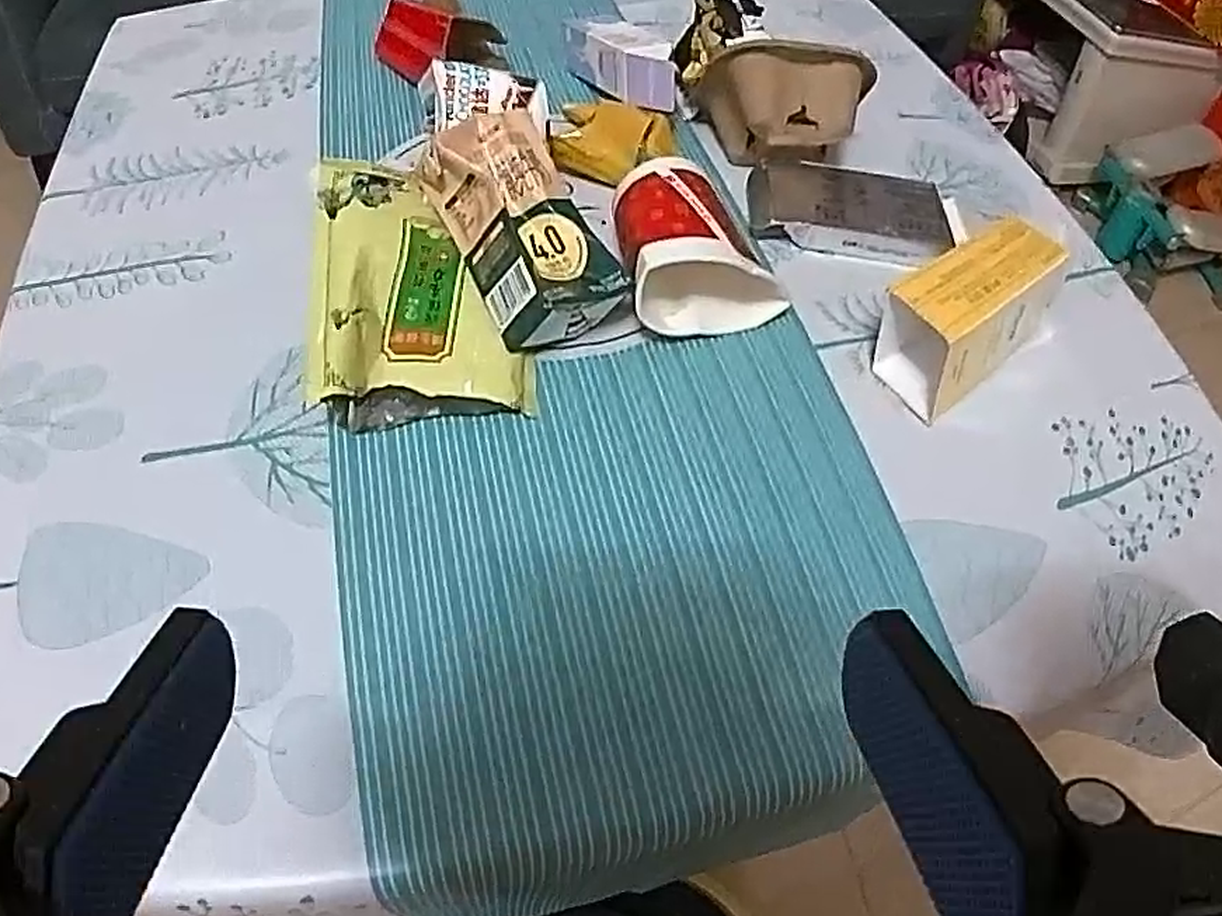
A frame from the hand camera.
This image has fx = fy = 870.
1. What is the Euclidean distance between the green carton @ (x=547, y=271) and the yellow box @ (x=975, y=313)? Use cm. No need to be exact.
Approximately 19 cm
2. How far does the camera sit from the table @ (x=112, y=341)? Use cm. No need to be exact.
Approximately 39 cm
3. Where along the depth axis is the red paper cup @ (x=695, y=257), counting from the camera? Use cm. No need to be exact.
Approximately 35 cm
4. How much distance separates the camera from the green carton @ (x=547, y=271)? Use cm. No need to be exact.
Approximately 37 cm
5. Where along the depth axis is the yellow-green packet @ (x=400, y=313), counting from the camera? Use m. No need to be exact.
Approximately 0.38 m
